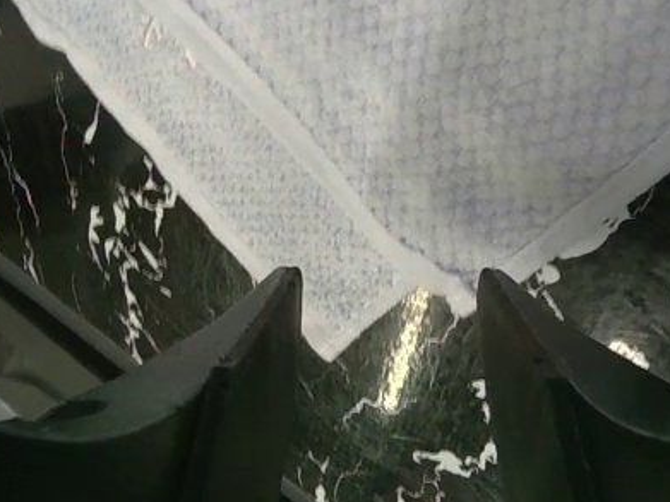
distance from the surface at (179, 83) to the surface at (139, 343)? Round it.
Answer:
6 inches
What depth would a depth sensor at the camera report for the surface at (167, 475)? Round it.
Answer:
3 inches
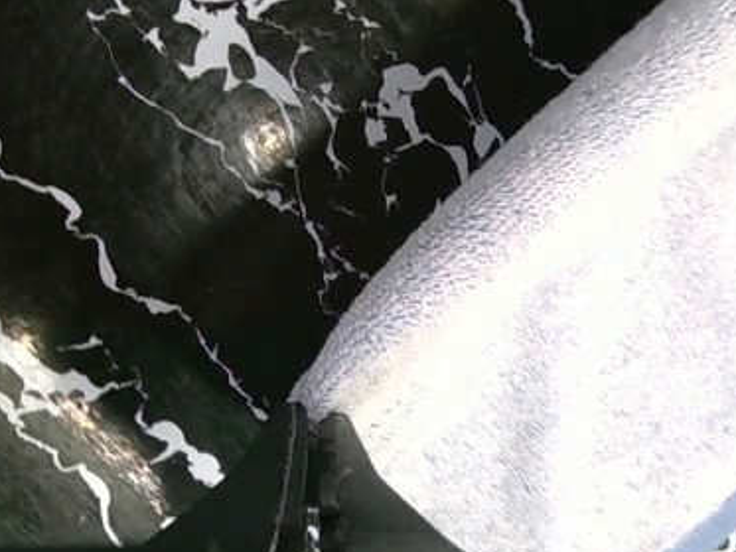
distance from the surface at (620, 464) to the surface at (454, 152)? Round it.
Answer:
5 inches
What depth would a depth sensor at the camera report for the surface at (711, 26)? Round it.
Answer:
6 inches
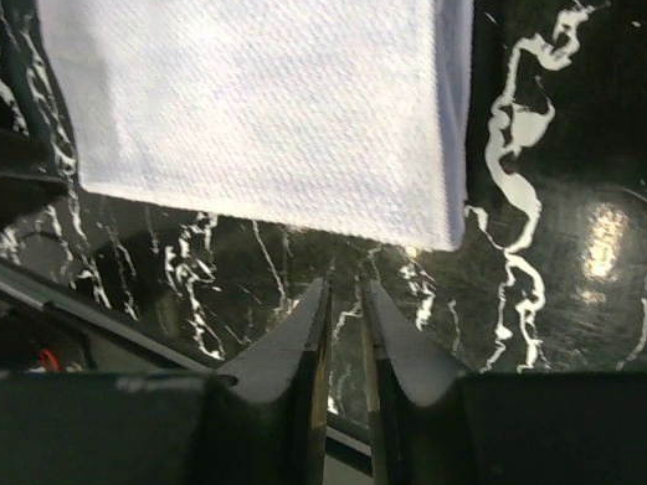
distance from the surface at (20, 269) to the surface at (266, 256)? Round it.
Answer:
13 inches
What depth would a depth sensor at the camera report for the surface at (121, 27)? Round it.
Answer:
10 inches
